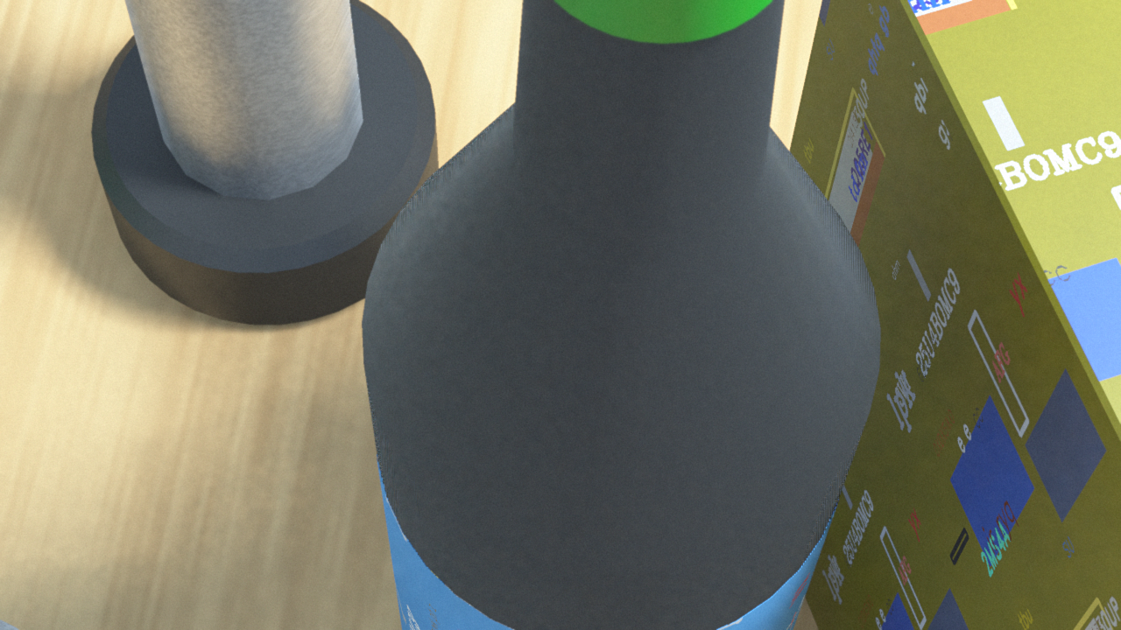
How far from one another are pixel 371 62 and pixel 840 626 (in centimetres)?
17.0

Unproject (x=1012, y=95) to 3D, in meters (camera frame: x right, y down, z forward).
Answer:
(0.066, -0.032, 0.322)

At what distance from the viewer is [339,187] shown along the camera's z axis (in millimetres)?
507

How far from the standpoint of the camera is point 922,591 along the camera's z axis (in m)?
0.411

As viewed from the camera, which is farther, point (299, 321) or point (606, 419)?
point (299, 321)

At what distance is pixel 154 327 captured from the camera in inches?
20.85

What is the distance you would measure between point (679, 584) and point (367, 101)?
0.229 metres

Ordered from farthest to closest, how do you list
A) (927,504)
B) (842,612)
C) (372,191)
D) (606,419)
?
(372,191) > (842,612) > (927,504) > (606,419)

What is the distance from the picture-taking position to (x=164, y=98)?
480mm

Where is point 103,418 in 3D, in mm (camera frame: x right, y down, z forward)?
(-107, 24, 519)

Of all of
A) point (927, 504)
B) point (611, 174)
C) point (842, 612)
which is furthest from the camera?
point (842, 612)

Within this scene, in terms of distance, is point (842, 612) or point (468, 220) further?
point (842, 612)

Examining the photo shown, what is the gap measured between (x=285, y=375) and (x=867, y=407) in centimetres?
23.3

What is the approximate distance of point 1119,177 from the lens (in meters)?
0.317

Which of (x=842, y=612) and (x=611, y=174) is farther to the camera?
(x=842, y=612)

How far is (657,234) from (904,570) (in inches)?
6.71

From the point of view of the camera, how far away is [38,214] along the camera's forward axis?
0.543 m

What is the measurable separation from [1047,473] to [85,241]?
28.5 centimetres

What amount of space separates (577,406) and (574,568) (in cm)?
3.0

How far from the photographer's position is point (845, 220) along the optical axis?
389mm

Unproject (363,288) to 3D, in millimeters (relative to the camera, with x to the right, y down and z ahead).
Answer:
(-47, -6, 525)

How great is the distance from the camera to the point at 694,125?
247 mm

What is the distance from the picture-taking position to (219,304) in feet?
1.703
